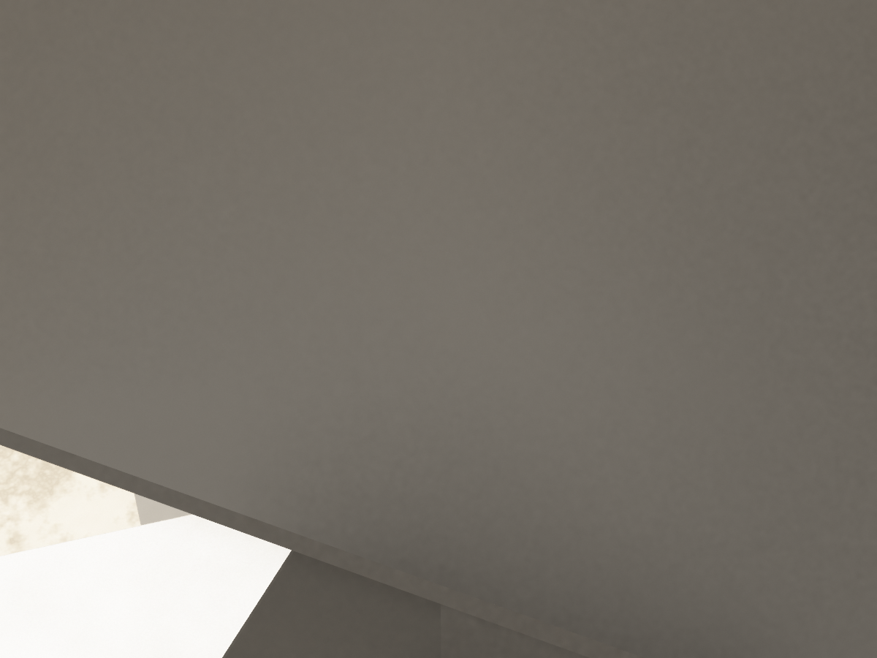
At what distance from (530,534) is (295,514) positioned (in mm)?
89

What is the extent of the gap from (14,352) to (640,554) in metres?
0.223

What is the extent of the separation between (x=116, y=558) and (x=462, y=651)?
0.535ft

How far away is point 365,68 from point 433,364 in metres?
0.097

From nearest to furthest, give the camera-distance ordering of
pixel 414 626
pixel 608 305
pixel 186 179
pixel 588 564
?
1. pixel 608 305
2. pixel 186 179
3. pixel 588 564
4. pixel 414 626

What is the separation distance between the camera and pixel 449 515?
490 millimetres

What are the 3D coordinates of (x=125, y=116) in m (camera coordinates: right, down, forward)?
(-0.087, -0.059, 0.434)

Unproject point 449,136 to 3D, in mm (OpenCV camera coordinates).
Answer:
(3, -48, 389)

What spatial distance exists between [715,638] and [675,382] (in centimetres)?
10.4

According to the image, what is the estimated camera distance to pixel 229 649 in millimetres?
593

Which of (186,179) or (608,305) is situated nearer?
(608,305)

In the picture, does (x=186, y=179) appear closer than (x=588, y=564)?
Yes

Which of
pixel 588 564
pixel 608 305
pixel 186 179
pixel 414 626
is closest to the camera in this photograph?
pixel 608 305

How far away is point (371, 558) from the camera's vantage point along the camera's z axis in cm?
52.3

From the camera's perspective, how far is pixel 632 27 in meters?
0.346

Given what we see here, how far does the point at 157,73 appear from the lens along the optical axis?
417mm

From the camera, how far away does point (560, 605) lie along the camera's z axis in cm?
49.6

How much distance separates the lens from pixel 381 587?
61.3 cm

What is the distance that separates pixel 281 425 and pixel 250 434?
1.6cm

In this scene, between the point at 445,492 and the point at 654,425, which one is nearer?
the point at 654,425

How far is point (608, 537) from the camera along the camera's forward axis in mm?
464

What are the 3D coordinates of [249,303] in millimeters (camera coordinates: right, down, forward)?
(-56, -8, 463)

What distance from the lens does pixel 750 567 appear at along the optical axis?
44.6cm
